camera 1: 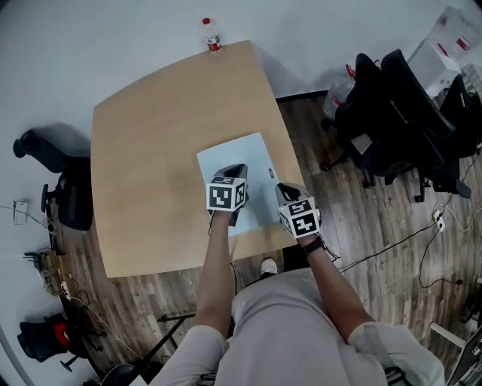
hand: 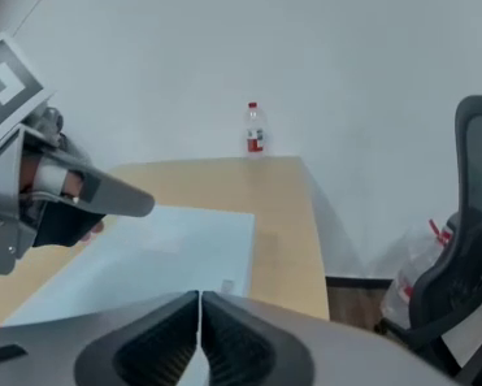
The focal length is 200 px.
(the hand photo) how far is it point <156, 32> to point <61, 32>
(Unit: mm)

approximately 779 mm

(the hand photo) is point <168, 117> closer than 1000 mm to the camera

yes

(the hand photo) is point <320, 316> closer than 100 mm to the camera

no

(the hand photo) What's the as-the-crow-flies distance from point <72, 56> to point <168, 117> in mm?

approximately 809 mm

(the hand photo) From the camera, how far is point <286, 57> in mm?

approximately 680 mm

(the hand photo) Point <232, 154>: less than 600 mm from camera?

no

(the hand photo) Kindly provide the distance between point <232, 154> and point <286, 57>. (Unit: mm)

approximately 458 mm

